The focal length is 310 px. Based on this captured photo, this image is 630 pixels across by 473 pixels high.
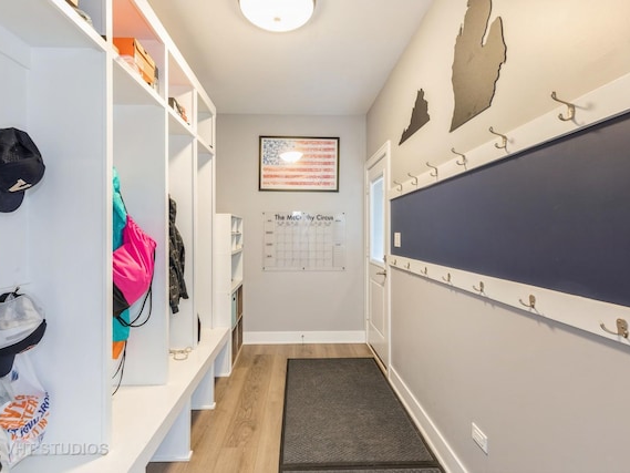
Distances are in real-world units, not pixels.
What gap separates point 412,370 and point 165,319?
168 cm

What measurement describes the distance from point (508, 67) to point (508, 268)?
0.80 metres

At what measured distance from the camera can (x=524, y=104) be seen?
1185mm

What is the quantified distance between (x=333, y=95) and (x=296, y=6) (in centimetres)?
146

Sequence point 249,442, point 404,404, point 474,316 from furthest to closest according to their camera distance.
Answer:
point 404,404 → point 249,442 → point 474,316

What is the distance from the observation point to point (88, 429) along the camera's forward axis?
3.58 ft

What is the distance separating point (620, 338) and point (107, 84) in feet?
5.73

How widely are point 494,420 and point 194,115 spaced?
233cm

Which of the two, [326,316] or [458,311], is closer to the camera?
[458,311]

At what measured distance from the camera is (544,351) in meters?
1.09

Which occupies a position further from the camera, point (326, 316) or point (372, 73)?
point (326, 316)

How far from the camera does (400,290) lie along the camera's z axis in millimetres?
2484

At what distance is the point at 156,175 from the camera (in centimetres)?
157

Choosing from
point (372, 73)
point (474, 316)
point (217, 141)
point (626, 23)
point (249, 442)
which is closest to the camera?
point (626, 23)

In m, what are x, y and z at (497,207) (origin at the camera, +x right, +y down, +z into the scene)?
(0.75, -0.12, 1.32)

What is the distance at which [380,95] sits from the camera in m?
3.10

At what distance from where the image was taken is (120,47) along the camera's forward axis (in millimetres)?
1361

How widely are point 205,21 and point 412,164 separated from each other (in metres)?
1.69

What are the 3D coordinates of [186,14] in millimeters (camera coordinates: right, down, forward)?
(-821, -1411, 1967)

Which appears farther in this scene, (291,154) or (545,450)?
(291,154)

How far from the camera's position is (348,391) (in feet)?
8.34

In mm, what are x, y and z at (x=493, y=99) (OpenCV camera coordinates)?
(761, -588, 1368)

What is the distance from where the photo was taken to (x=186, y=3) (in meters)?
1.87
